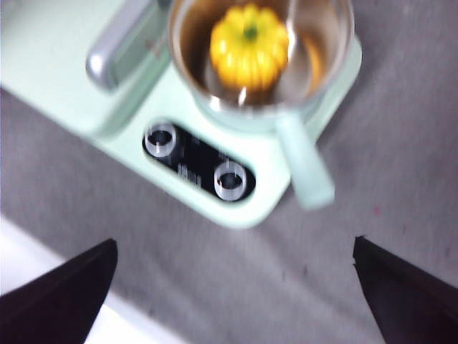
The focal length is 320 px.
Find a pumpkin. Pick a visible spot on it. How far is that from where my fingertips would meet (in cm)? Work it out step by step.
Where the fingertips would meet: at (237, 248), depth ≈ 12.3 cm
Pumpkin: at (250, 44), depth ≈ 30.5 cm
Ahead = object depth − fingertip depth = 30.5 − 12.3 = 18.2 cm
Right of the fingertips ≈ 1.3 cm
Down from the fingertips ≈ -14.9 cm
Distance = √(ahead² + right² + down²) = √(18.2² + 1.3² + (-14.9)²) = 23.6 cm
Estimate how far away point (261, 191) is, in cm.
33.7
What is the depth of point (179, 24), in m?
0.28
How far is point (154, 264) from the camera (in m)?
0.39
